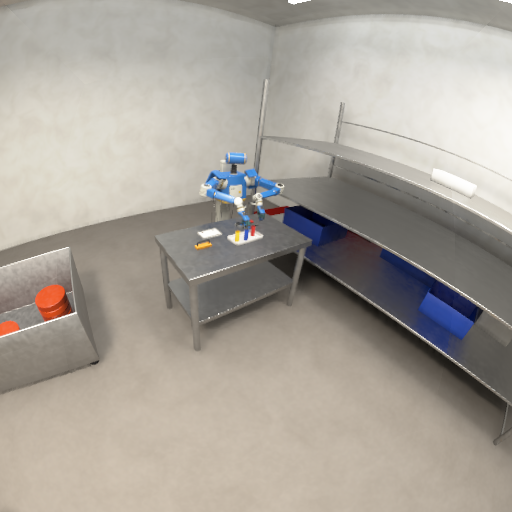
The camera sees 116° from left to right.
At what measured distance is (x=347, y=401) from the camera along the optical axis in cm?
170.8

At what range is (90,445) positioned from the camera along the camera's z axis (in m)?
1.116

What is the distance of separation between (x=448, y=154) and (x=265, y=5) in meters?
3.747

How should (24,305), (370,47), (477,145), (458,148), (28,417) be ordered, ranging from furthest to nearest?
(370,47) → (458,148) → (477,145) → (24,305) → (28,417)

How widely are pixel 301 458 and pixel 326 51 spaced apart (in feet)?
17.459

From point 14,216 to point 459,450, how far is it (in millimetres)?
6188

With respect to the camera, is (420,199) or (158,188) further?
(158,188)

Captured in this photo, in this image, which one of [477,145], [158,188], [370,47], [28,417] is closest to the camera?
[28,417]

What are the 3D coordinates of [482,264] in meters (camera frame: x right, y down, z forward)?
(2.318, 0.087, 1.865)

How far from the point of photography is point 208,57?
349.2 centimetres

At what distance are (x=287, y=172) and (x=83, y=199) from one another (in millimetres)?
3821

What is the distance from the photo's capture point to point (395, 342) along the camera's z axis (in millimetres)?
2281

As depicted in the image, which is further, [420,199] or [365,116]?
[365,116]

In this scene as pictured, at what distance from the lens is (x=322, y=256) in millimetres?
2685

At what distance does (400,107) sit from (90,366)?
15.350ft

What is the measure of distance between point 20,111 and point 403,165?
534.5 centimetres

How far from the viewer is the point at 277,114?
458.6 centimetres

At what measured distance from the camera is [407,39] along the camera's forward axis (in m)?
2.180

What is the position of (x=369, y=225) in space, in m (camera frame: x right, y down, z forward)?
(1.068, -0.287, 2.214)

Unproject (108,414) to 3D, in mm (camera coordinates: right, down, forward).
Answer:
(-1064, 1143, 1362)

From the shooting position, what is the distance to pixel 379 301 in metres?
2.100

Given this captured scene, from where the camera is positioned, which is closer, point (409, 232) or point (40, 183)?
point (409, 232)

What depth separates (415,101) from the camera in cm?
253.3
